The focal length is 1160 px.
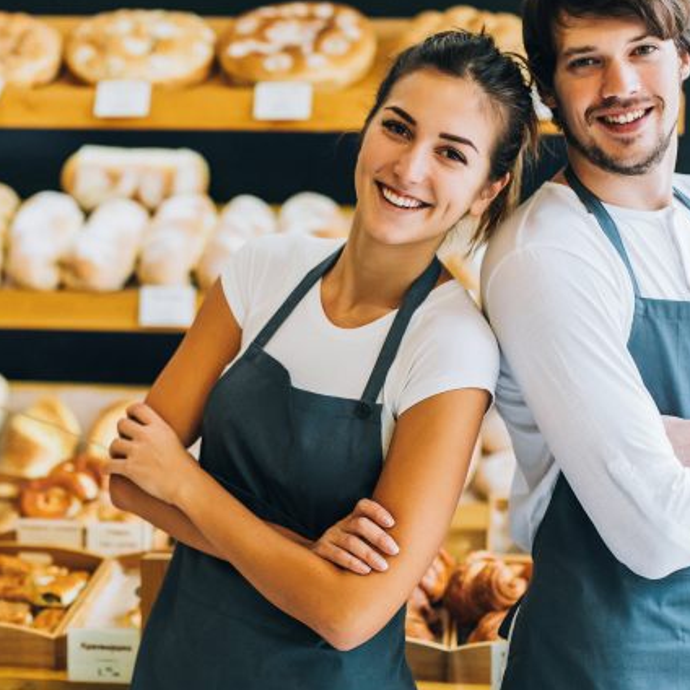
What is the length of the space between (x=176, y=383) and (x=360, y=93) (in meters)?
1.31

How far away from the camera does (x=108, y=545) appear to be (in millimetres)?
2197

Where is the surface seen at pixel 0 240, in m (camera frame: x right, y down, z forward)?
(-0.87, -0.27, 2.95)

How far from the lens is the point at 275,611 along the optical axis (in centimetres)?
145

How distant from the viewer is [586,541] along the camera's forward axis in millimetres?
1439

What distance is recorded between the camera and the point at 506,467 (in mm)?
2798

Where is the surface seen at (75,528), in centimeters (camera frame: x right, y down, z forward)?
(-52, 35, 222)

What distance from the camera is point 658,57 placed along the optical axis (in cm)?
145

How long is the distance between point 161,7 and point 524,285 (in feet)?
7.07

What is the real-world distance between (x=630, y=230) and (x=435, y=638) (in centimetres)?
81

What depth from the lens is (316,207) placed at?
9.65ft

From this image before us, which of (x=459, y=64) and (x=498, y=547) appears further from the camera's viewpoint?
(x=498, y=547)

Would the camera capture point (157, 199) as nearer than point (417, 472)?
No

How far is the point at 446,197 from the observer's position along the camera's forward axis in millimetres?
1449

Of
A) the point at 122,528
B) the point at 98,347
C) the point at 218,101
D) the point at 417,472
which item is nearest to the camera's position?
the point at 417,472

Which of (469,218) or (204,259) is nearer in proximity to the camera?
(469,218)

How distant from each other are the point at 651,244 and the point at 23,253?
5.87ft

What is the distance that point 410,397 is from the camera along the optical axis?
1.39 meters

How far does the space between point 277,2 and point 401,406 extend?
6.76ft

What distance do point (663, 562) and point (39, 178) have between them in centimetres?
245

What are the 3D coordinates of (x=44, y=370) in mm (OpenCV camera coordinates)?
(-879, 74, 3402)

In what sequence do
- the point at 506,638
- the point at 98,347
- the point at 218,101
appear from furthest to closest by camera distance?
the point at 98,347
the point at 218,101
the point at 506,638

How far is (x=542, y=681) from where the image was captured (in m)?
1.46
